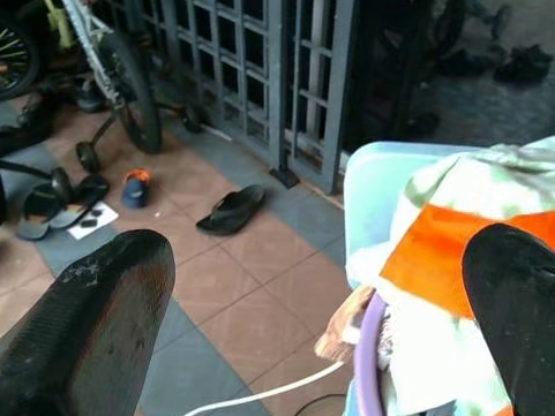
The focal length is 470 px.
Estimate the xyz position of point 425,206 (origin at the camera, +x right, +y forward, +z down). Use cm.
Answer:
(9.5, 29.6, -0.1)

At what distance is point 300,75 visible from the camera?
122.5 centimetres

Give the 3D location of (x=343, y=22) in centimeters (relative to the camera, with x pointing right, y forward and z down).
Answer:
(14.5, 103.6, -40.7)

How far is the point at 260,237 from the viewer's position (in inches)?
47.37

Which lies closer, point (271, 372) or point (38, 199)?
point (271, 372)

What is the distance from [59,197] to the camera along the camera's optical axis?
4.162 feet

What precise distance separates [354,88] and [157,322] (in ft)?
3.855

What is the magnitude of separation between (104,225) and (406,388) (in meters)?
1.115

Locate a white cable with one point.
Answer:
[225, 405]

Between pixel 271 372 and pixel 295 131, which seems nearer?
pixel 271 372

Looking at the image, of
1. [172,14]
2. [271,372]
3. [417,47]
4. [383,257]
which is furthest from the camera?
[172,14]

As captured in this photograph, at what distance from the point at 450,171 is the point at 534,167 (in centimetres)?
5.5

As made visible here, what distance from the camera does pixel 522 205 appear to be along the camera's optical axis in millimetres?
275

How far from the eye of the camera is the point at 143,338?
8.7 centimetres

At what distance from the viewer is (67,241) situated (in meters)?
1.206

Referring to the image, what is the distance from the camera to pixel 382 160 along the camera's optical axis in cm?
44.5

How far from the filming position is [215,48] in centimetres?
138.9

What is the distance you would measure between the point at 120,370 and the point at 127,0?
1775mm
